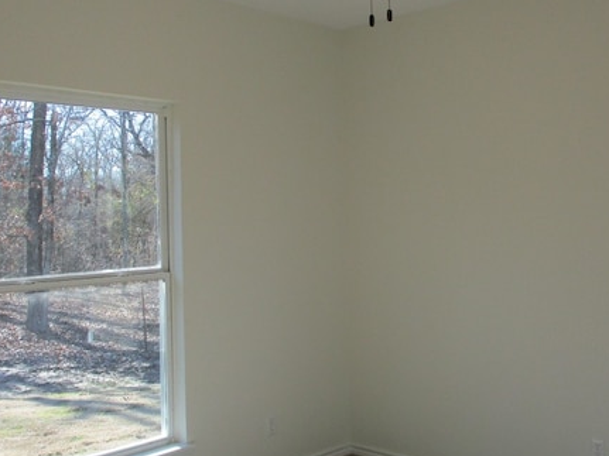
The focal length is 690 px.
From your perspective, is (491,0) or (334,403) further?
(334,403)

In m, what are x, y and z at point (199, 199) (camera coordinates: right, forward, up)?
(-0.56, 3.72, 0.15)

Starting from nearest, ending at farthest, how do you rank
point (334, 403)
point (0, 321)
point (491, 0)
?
point (0, 321) < point (491, 0) < point (334, 403)

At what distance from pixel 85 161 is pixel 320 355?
1.89 m

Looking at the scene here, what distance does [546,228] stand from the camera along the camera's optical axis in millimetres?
3566

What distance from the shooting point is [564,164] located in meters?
3.48

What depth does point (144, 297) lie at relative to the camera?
3.61 metres

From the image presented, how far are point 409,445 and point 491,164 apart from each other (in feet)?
5.79

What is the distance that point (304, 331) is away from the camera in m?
4.27

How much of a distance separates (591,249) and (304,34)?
2.13m

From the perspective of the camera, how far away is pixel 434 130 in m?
4.03

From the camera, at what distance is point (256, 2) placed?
3.84m

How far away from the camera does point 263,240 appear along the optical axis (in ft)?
13.3

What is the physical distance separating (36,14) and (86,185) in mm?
809

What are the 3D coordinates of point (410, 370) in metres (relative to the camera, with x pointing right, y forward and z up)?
(0.64, 4.19, -0.86)

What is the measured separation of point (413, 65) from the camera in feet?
13.5

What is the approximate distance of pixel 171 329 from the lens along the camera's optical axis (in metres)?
3.67

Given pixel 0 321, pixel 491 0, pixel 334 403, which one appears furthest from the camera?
pixel 334 403

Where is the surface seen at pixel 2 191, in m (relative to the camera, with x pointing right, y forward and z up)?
(-1.33, 3.09, 0.16)

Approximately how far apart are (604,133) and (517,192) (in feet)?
1.77

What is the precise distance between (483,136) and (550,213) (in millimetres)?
576

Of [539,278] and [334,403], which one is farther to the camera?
[334,403]
